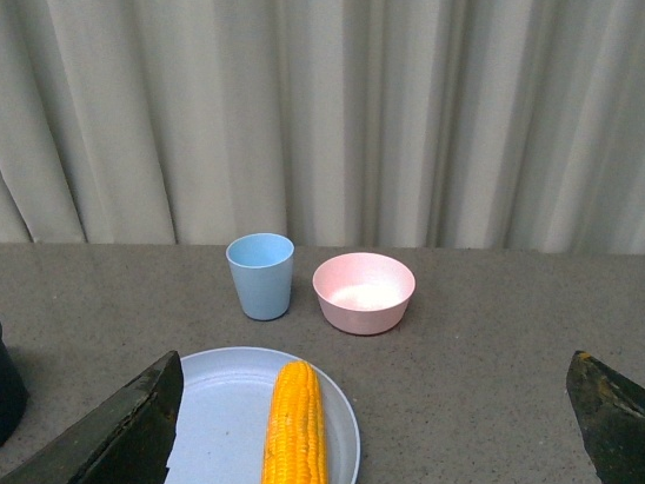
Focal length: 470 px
Order pixel (141, 446) and pixel (543, 283) by distance to the camera: which is closest?
pixel (141, 446)

Can you tell how far pixel (587, 349) is from the camera in cm?
~50.1 centimetres

Which is closest to the camera between pixel (611, 146) and pixel (313, 331)?
pixel (313, 331)

How far off is pixel (390, 123) from whoever took this picture in cm?
~65.0 centimetres

Quick one: depth of pixel (524, 71) in cm?
~59.0 centimetres

Distance from pixel (313, 331) to pixel (524, 71) in cm?
~41.6 centimetres

